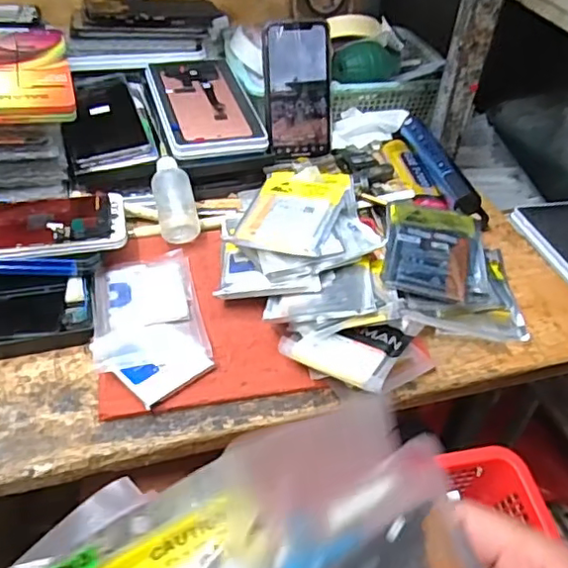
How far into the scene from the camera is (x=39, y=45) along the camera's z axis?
1.939 feet

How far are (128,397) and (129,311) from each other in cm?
8.0

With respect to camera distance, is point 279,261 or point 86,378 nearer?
point 86,378

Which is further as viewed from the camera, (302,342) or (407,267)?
(407,267)

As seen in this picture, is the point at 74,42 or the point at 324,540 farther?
the point at 74,42

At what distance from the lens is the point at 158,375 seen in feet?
1.41

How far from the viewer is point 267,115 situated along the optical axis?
25.56 inches

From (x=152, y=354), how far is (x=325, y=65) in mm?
382

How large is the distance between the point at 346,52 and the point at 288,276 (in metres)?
0.34

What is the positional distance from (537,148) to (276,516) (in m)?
0.82

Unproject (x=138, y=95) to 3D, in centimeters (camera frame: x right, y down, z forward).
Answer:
(-15.9, -20.6, 64.5)

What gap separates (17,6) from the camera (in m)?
0.66

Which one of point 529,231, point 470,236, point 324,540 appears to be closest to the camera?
point 324,540

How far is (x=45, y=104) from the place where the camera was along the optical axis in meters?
0.51

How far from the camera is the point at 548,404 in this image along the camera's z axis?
0.68 metres

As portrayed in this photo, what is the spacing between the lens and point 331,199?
53.4 cm

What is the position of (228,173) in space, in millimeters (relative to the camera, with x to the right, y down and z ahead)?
(-58, -115, 617)

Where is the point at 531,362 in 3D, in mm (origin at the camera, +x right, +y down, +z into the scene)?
(198, 63, 473)

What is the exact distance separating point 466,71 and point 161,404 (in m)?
0.45

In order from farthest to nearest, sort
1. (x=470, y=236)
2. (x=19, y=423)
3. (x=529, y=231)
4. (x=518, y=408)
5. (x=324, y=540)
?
1. (x=518, y=408)
2. (x=529, y=231)
3. (x=470, y=236)
4. (x=19, y=423)
5. (x=324, y=540)

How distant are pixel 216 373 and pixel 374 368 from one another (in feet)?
0.39

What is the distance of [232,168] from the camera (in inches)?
24.20

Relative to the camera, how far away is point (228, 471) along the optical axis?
251mm
